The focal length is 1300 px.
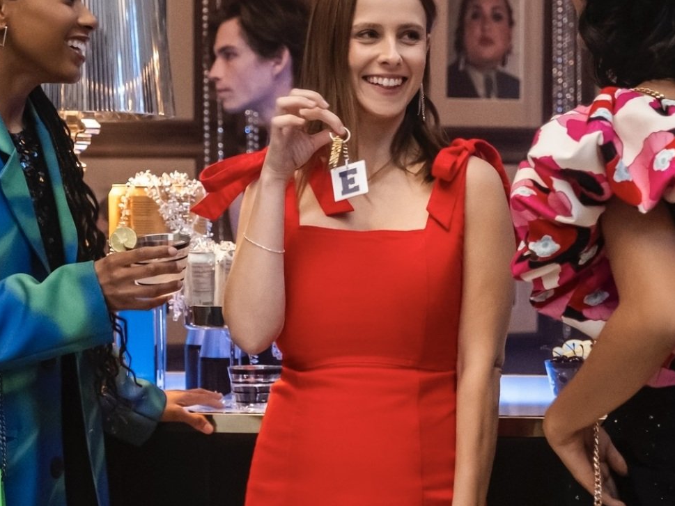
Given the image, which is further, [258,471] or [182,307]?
[182,307]

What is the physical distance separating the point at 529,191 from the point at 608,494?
1.30ft

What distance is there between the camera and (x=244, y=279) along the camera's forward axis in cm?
200

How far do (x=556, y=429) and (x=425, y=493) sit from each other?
1.29 feet

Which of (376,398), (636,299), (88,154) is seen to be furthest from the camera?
(88,154)

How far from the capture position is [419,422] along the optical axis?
1.98m

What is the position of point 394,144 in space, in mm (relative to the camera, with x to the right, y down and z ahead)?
(93, -177, 2121)

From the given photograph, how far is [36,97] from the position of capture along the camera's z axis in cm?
222

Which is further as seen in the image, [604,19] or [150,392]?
[150,392]

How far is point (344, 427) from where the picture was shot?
1989mm

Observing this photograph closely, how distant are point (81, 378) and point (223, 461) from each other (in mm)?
615

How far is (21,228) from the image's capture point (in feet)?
6.47

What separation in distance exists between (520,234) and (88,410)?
33.3 inches

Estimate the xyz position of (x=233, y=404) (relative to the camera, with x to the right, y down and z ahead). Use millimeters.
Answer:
(-219, 318, 2735)

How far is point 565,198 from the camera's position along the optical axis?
4.98 ft

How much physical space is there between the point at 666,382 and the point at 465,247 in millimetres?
494

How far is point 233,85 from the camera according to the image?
4.74 m

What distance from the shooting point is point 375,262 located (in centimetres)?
200

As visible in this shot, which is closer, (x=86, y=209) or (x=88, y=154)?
(x=86, y=209)

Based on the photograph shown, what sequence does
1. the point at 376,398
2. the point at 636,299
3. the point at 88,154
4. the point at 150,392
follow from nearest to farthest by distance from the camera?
the point at 636,299
the point at 376,398
the point at 150,392
the point at 88,154

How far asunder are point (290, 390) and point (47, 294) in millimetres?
418

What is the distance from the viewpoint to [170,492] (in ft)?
8.74

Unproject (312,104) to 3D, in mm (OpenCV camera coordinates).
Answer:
(-37, -222, 1939)
